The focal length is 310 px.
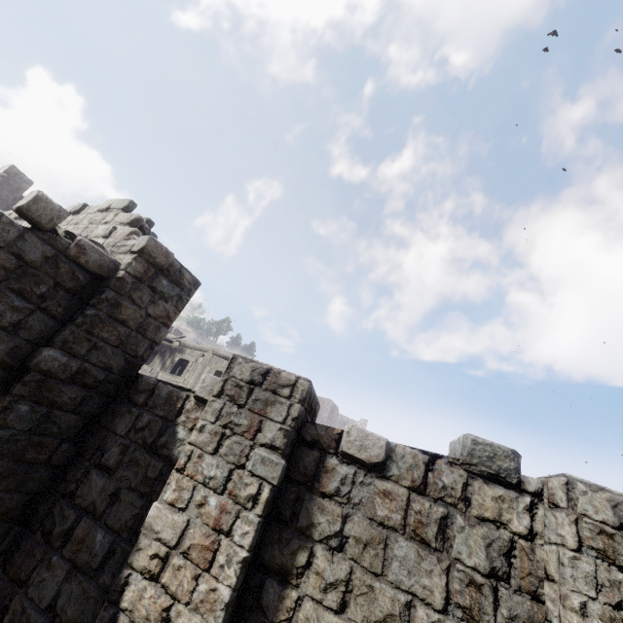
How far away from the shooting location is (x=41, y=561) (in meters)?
3.96

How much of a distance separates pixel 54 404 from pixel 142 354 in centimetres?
135

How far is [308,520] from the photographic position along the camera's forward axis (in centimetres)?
378

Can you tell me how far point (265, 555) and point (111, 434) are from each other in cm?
288

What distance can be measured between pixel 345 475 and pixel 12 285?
498 centimetres

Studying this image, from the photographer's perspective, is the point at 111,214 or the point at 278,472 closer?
the point at 278,472

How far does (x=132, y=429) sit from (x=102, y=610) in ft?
6.68

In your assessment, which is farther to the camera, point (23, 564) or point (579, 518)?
point (23, 564)

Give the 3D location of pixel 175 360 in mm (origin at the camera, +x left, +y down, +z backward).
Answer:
(7166, 2594, -16438)

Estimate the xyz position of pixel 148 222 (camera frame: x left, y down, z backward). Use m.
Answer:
(4.07, -2.22, -7.77)

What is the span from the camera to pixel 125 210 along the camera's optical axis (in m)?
7.30

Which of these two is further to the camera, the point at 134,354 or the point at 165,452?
the point at 134,354

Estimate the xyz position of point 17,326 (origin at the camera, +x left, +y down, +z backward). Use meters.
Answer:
(3.93, 0.20, -4.16)

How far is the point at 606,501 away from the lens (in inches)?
125

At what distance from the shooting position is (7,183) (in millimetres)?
18031

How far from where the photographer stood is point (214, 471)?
3.84 m

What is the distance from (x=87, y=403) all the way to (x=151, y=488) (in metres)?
1.66

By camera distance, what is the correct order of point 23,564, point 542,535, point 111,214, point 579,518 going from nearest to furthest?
point 579,518, point 542,535, point 23,564, point 111,214

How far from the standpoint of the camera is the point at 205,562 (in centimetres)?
338

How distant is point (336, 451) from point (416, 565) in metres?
1.43

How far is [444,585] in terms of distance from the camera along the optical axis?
3.31 meters

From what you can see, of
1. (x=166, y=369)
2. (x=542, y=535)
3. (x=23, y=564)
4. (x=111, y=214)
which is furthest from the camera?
(x=166, y=369)

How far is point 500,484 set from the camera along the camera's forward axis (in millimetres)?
3682
